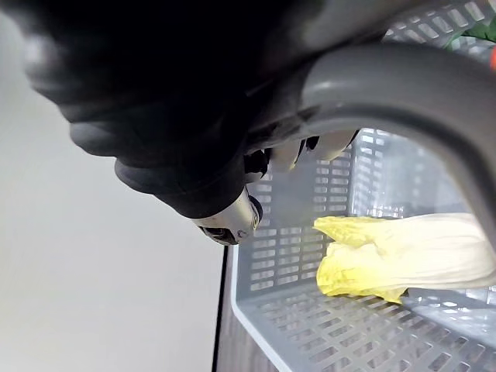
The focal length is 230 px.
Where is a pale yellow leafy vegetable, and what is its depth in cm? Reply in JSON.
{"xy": [373, 253], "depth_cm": 29.8}
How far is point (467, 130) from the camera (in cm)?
4.3
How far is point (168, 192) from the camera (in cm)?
7.3
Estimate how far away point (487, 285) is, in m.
0.207
